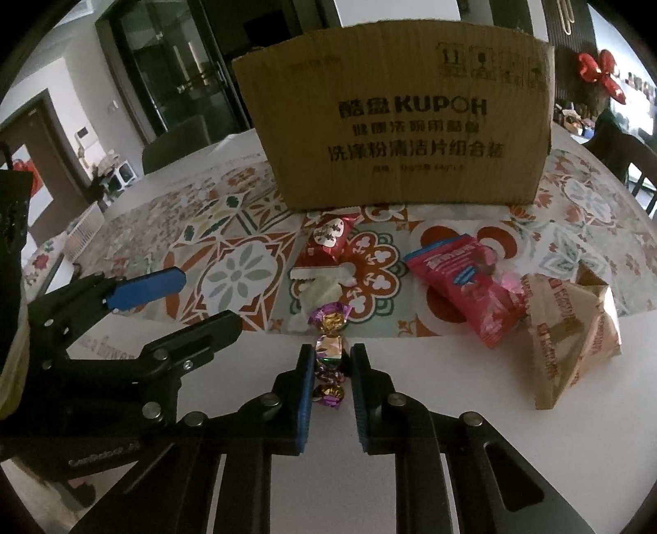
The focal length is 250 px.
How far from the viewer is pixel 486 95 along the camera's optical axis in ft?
0.35

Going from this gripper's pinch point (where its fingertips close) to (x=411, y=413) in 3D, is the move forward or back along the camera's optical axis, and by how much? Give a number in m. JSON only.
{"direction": "back", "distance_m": 0.059}

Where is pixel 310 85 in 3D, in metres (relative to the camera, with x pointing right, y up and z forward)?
(-0.015, 0.130, 0.129)

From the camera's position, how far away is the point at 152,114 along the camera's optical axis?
3.866 feet

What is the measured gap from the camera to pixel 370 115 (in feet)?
0.47

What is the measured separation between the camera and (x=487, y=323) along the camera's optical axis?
0.10 meters

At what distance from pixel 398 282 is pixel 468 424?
0.10 metres

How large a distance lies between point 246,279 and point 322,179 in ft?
0.33

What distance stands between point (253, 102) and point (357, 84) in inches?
2.93

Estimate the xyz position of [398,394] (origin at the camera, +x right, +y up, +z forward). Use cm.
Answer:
(2.3, -3.9, 8.0)

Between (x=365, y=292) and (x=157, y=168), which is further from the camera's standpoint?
(x=157, y=168)

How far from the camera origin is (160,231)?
0.31 metres

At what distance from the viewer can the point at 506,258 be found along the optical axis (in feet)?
0.48

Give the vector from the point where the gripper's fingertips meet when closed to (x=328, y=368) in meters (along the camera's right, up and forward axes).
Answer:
(-0.003, -0.002, -0.018)

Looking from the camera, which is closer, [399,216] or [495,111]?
[495,111]

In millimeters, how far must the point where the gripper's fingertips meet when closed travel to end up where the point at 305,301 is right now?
40

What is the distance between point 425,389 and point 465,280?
5.9 cm

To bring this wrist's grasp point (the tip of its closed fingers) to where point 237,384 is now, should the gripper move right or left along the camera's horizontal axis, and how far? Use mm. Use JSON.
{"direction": "left", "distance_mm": 58}

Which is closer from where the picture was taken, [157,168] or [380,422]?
[380,422]

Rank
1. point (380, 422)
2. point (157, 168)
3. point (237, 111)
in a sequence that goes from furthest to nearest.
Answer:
point (237, 111)
point (157, 168)
point (380, 422)

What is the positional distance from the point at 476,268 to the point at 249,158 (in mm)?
410

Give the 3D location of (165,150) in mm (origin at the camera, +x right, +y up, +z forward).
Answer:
(-594, 472, 663)

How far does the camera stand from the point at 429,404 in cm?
10.6

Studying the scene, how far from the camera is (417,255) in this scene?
0.15m

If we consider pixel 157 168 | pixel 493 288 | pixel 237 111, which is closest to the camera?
pixel 493 288

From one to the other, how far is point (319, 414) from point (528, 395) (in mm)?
110

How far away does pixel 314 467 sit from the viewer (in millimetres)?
99
